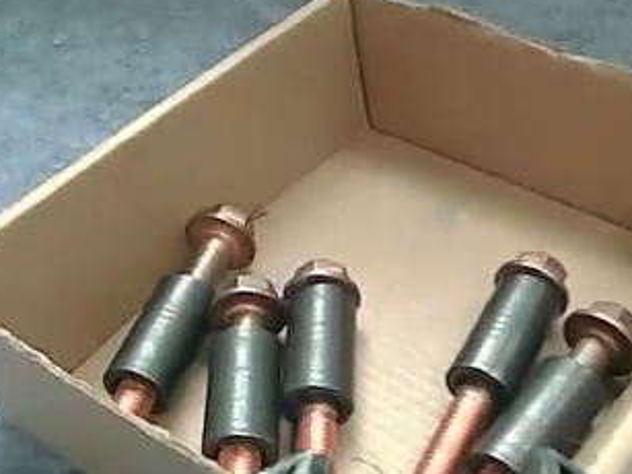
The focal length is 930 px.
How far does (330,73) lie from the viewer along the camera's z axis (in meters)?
0.299

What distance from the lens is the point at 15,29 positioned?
1.339 ft

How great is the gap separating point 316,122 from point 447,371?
110mm

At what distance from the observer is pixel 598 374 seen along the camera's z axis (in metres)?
0.217

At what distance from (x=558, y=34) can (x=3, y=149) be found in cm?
21.0

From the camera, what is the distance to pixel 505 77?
272mm

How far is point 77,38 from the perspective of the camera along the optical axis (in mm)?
398

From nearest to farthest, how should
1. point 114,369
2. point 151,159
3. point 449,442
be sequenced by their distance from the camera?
point 449,442
point 114,369
point 151,159

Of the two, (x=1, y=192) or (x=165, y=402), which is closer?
(x=165, y=402)

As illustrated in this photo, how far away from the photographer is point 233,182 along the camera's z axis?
0.279m

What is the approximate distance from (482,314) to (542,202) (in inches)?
2.51

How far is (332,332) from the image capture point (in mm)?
232

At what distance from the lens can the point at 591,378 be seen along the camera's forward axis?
0.693ft

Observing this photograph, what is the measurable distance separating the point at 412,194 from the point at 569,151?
0.051 m

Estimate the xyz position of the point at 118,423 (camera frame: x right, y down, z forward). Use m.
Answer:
(-0.038, 0.037, 0.184)

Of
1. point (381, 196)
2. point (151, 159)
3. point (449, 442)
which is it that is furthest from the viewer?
point (381, 196)

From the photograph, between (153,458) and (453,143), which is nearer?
(153,458)

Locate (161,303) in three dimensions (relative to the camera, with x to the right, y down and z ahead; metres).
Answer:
(-0.040, 0.018, 0.245)

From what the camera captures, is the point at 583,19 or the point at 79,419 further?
the point at 583,19

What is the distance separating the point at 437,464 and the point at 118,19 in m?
0.267

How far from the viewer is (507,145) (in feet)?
0.936

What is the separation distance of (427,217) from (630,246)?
2.43 inches

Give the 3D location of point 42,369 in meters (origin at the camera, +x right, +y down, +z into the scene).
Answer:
(-0.056, 0.027, 0.195)
